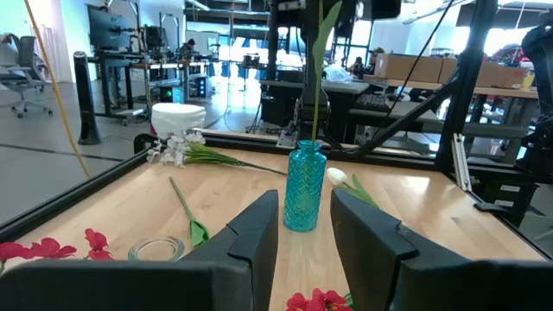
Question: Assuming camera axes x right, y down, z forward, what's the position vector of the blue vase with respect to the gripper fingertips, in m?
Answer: 0.031, -0.015, 0.281

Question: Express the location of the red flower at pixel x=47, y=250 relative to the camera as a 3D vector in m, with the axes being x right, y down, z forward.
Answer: -0.201, 0.080, 0.241

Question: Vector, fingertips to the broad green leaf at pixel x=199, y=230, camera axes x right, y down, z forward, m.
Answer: -0.118, 0.079, 0.270

